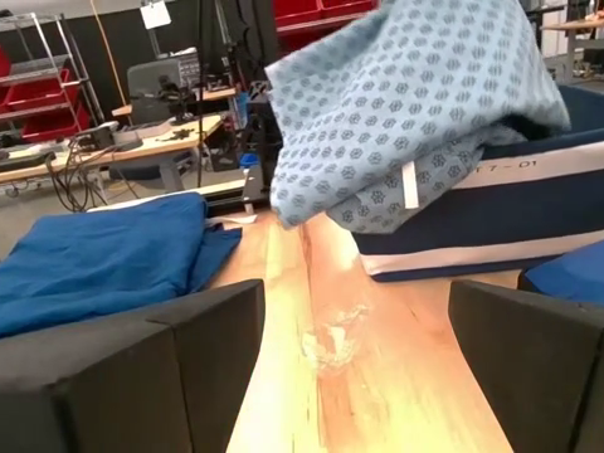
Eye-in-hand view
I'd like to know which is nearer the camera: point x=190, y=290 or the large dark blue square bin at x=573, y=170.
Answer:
It looks like the large dark blue square bin at x=573, y=170 is nearer.
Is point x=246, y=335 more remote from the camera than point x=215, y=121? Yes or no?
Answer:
no
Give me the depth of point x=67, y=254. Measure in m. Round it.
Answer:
The depth is 0.48 m.
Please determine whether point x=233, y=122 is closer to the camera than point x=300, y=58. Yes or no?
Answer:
no
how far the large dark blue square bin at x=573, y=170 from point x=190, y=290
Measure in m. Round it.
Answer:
I'd say 0.37 m.
